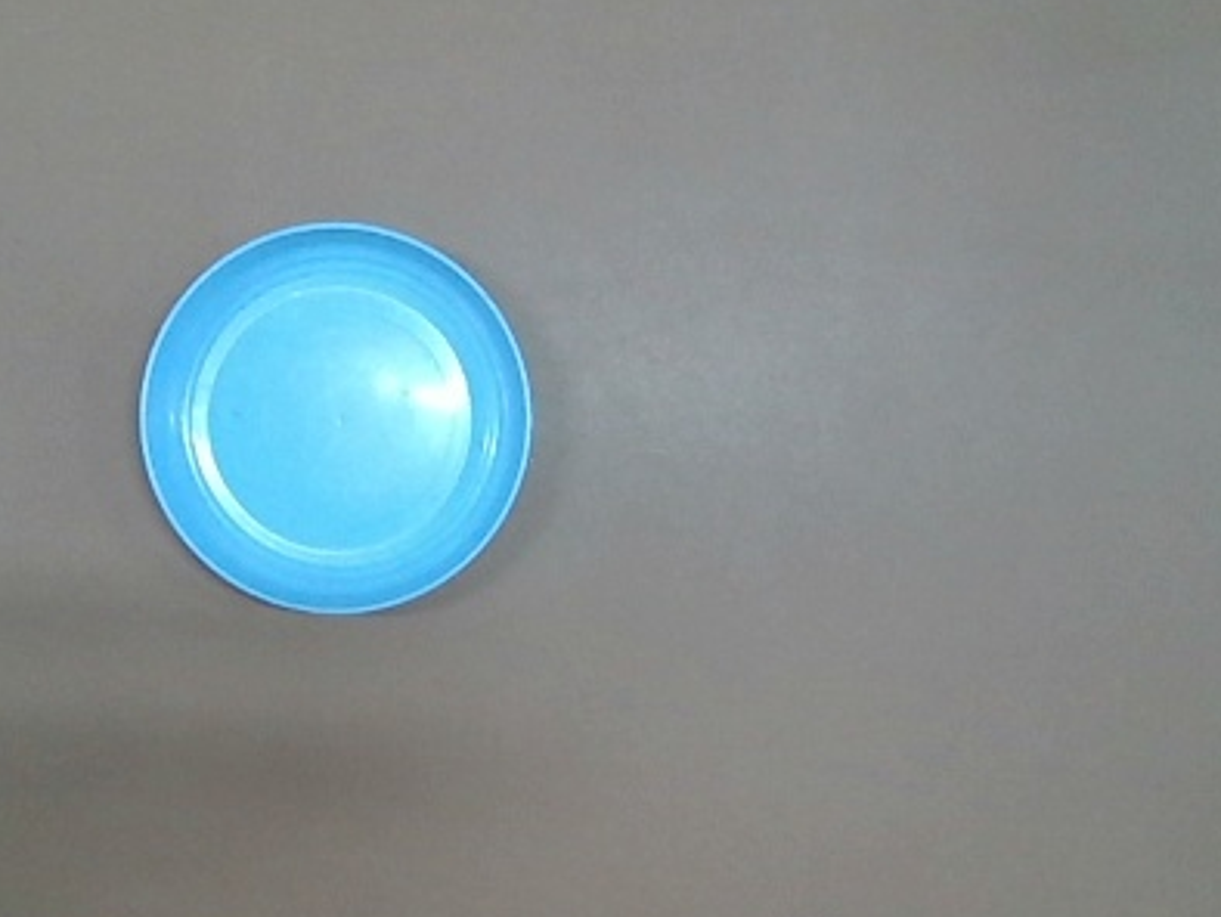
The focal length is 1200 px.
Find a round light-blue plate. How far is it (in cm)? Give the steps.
Position in the image: (333, 407)
Opposite edges: (141, 418), (531, 418)
Apparent size = 531 − 141 = 390 px
Real size ≈ 19.7 cm
Distance from the camera = focal length × real size / apparent size = 1200 × 19.7 / 390 = 60.6 cm
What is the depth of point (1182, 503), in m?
0.65
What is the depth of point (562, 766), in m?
0.64
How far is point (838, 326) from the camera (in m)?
0.64
